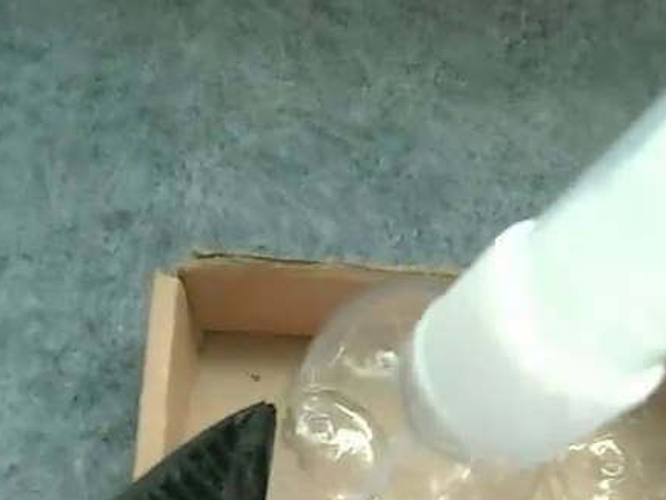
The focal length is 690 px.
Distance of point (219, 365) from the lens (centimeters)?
About 18.4cm
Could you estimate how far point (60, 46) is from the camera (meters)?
About 0.214m
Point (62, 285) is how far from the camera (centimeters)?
About 18.8cm
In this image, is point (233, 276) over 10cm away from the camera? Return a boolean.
True
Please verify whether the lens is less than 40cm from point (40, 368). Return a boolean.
True
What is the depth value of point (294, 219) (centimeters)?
About 20.7cm
